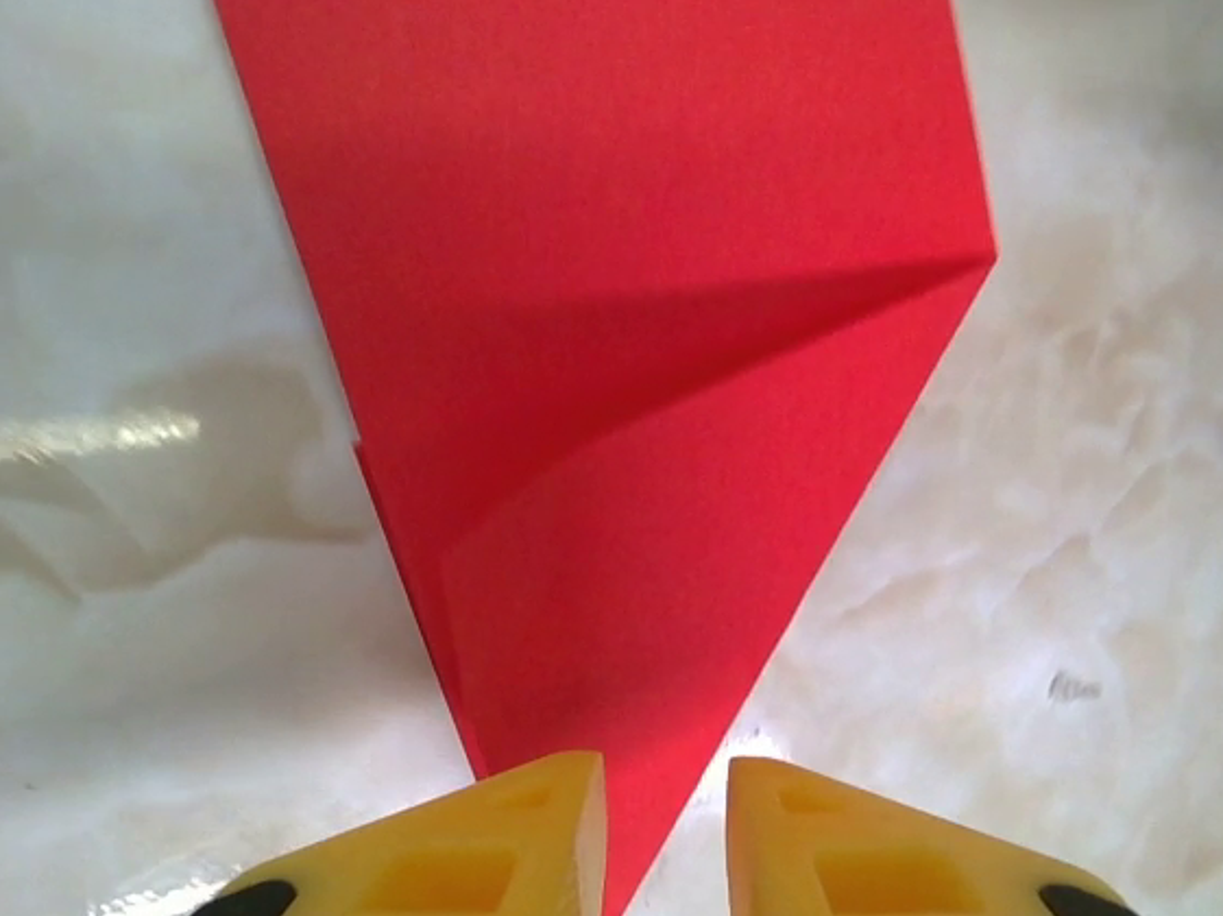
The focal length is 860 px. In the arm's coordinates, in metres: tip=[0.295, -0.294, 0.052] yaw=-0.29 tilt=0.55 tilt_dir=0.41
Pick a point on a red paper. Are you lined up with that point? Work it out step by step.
Red paper: pixel (639, 223)
Where the gripper would land: (557, 682)
Gap right in the picture ≈ 0.013 m
Gap up in the picture ≈ 0.069 m
Picture right, in the arm's axes = (cos(yaw), sin(yaw)) = (cos(-0.29), sin(-0.29)) = (0.958, -0.286)
Picture up, in the arm's axes = (-sin(yaw), cos(yaw)) = (0.286, 0.958)
Move = gap right × picture right + gap up × picture up = 0.013 × (0.958, -0.286) + 0.069 × (0.286, 0.958) = (0.032, 0.062) m
Target = tip + move = (0.295, -0.294) + (0.032, 0.062) = (0.327, -0.232) m
Distance to move = √(0.032² + 0.062²) = 0.070 m
Lined up (within 0.02 m)? 0.070 ≥ 0.02, so no
